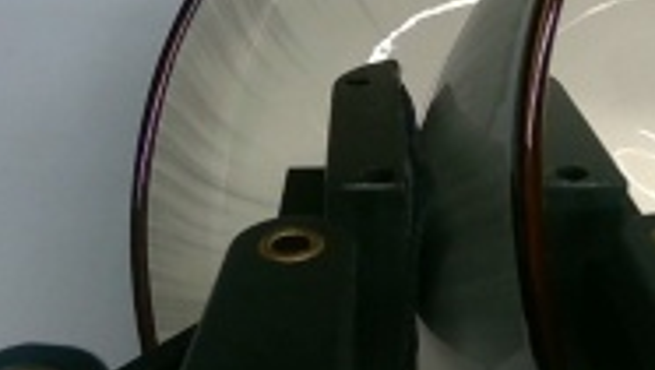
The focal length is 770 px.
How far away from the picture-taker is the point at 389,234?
0.273ft

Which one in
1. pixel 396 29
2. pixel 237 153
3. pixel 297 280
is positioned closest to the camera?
pixel 297 280

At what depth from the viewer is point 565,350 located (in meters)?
0.08

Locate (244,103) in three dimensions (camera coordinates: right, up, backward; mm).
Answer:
(-14, 14, -137)

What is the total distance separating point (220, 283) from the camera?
0.235ft

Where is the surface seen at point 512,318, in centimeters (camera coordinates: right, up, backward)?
(1.9, -1.3, -7.6)

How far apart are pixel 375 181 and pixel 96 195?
73 millimetres

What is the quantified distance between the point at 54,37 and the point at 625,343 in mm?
120

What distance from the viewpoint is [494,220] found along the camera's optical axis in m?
0.08

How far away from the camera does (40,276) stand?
13.6cm

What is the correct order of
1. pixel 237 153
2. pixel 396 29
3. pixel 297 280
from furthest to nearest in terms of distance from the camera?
pixel 396 29 → pixel 237 153 → pixel 297 280

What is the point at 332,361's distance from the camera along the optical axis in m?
0.06

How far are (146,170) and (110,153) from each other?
3.5 cm

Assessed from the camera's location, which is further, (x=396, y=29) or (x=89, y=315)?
(x=396, y=29)

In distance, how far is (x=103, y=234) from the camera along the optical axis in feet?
0.46

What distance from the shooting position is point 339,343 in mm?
64

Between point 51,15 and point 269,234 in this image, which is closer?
point 269,234

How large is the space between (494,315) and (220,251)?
61 mm

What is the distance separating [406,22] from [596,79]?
42 mm

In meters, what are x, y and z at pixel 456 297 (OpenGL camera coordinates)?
(0.015, -0.013, -0.086)

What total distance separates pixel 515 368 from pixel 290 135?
0.08m

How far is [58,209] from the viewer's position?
140 mm

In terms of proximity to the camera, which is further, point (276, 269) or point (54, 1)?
point (54, 1)
